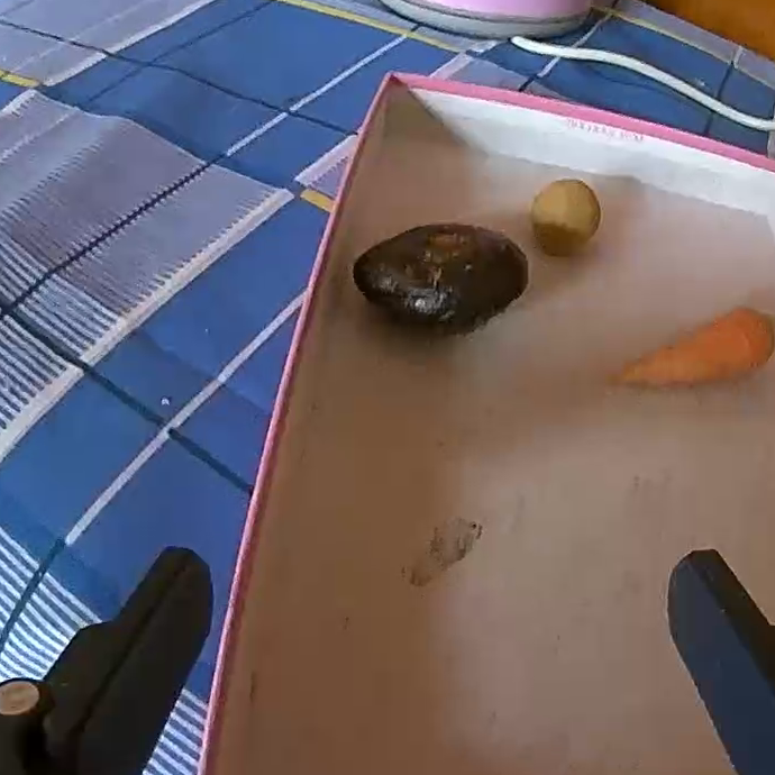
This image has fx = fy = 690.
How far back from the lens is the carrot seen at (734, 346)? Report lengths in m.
0.214 m.
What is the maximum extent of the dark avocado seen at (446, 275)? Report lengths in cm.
5.1 cm.
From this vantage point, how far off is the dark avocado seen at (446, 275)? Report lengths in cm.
19.4 cm.
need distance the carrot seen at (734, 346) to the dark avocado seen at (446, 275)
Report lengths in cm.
9.9 cm.
